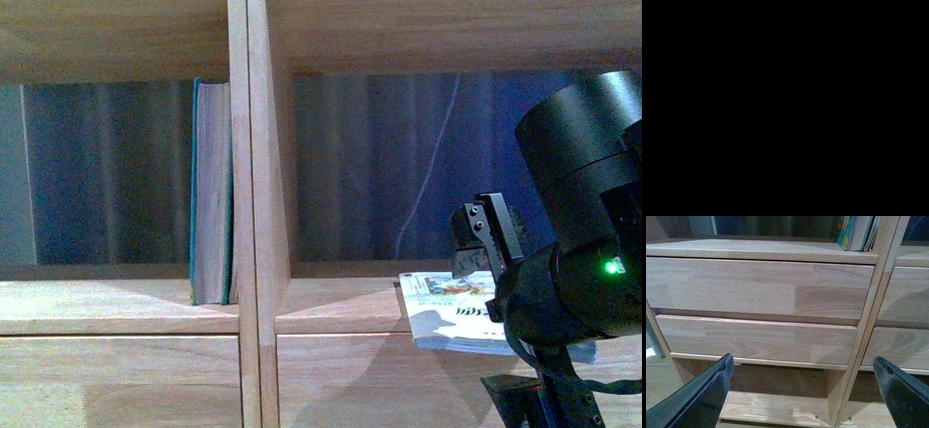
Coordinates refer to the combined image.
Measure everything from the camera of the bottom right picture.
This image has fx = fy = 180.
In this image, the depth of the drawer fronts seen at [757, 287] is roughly 40 centimeters.
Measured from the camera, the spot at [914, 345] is 46 centimeters away.
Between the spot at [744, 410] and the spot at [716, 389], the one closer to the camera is the spot at [716, 389].
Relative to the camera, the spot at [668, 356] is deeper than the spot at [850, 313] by 14 centimeters.
